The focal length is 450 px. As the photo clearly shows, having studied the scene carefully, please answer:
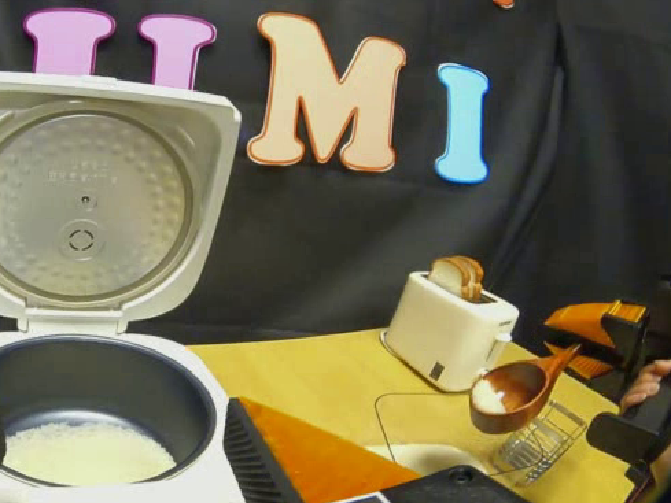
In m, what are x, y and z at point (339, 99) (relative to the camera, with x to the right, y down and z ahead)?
(0.026, -0.297, 0.749)

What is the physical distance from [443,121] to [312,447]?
0.86 meters

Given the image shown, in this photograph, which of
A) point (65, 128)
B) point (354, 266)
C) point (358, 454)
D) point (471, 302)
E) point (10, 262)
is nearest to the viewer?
point (358, 454)

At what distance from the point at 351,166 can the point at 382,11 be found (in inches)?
13.80

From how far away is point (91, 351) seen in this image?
0.32 meters

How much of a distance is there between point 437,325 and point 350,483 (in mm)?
639

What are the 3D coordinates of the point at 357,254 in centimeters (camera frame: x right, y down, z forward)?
(4.6, 0.7, 90.4)

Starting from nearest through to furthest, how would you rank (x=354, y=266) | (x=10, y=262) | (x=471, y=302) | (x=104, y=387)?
(x=10, y=262) < (x=104, y=387) < (x=471, y=302) < (x=354, y=266)

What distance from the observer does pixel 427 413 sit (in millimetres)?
647

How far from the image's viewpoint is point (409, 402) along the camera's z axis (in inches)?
26.35

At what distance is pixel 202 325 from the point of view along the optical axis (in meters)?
0.80

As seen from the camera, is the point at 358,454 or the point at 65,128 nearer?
the point at 358,454

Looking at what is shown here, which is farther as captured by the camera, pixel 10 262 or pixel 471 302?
pixel 471 302

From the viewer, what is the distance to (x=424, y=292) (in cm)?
75.2

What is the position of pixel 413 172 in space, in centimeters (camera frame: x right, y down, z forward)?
(17.0, -17.2, 88.6)

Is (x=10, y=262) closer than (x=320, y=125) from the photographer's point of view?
Yes

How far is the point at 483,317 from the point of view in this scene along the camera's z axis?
63.1cm

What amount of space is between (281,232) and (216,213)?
44.8 cm

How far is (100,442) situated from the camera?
31.9 cm

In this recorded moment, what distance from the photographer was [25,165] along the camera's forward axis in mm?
248

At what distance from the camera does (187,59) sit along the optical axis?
59.4 cm

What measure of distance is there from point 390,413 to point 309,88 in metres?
0.60

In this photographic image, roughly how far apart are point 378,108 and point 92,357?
688mm
